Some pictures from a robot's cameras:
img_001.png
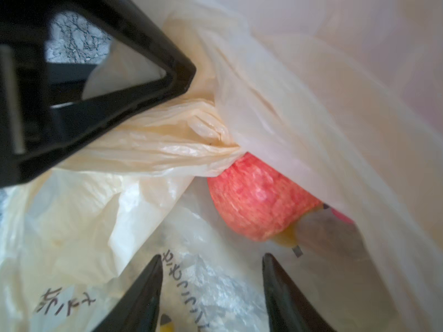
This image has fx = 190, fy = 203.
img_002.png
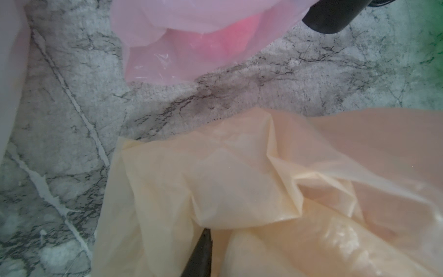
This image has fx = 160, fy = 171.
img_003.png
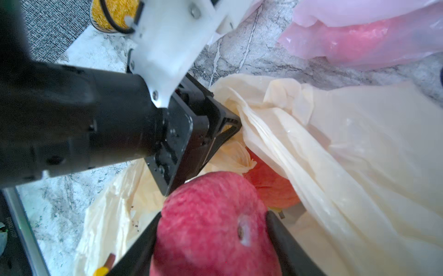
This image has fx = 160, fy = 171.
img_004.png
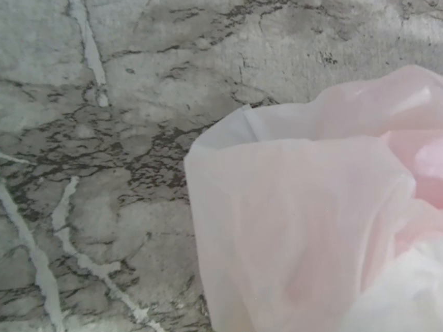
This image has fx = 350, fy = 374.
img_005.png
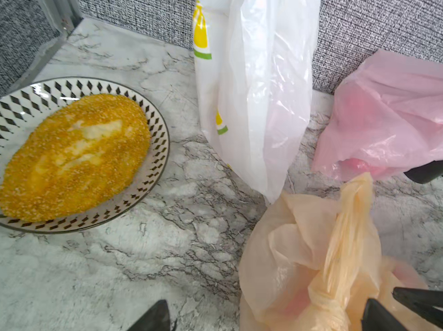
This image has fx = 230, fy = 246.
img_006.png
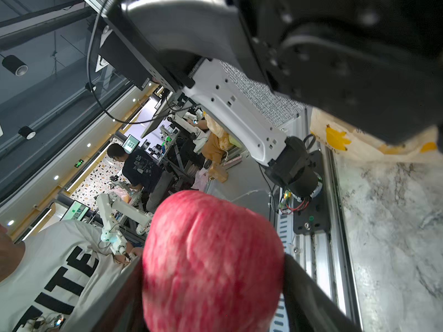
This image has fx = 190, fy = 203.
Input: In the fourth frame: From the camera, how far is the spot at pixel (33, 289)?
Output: Its depth is about 14.8 centimeters.
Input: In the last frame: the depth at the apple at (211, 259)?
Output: I'd estimate 7.3 centimeters.
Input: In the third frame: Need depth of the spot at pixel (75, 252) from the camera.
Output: Estimated at 24.1 centimeters.
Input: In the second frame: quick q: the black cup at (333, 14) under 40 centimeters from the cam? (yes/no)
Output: Yes.
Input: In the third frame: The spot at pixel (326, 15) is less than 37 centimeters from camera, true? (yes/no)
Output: Yes.
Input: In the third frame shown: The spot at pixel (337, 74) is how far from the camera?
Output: 23.5 centimeters, roughly.
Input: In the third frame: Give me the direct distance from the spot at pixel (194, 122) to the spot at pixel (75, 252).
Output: It comes to 31.4 centimeters.
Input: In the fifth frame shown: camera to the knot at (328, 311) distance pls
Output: It's about 13.1 centimeters away.
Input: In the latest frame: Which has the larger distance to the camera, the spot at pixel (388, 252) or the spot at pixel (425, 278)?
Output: Farther: the spot at pixel (388, 252)
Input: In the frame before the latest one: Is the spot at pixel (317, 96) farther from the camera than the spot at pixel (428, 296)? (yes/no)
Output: Yes.
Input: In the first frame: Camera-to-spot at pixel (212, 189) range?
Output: Approximately 13.8 centimeters.
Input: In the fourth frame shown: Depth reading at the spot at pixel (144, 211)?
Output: I'd say 15.4 centimeters.
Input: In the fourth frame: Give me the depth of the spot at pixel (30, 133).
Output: 15.3 centimeters or so.
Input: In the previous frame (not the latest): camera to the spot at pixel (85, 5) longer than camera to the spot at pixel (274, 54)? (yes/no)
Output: Yes.
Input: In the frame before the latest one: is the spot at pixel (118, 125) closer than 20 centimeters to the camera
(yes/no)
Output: No.
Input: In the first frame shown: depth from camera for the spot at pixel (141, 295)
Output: About 6.9 centimeters from the camera.
